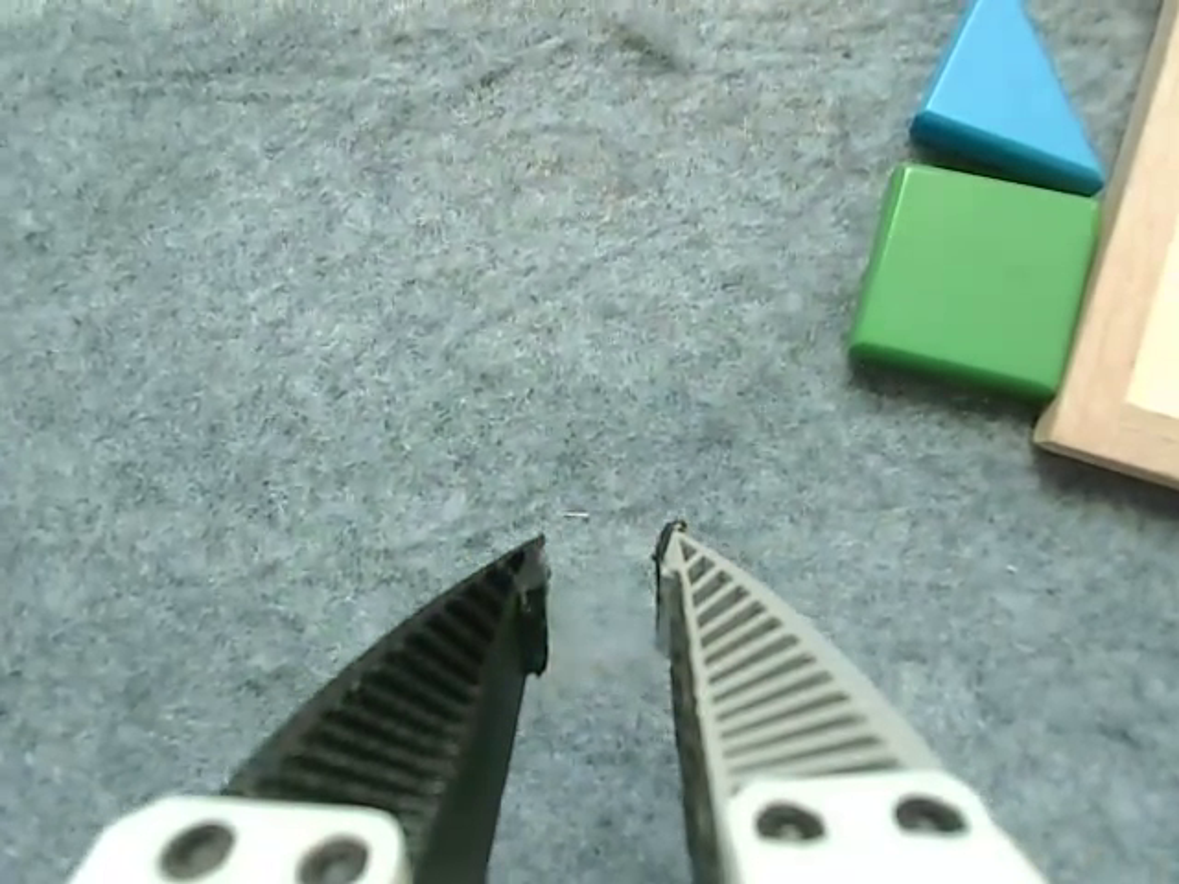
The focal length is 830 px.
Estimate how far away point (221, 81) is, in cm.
18.3
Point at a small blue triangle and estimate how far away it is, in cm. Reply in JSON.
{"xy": [997, 109], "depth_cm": 14.7}
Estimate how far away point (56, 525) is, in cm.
17.7
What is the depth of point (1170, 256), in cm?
14.1
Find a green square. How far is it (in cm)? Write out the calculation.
Location: (977, 275)
Edges: (872, 255), (1080, 303)
Size in pixels = √((1080 − 872)² + (303 − 255)²) = 213 px
Real size ≈ 3.5 cm
Depth = focal length × real size / size in pixels = 830 × 3.5 / 213 = 13.6 cm
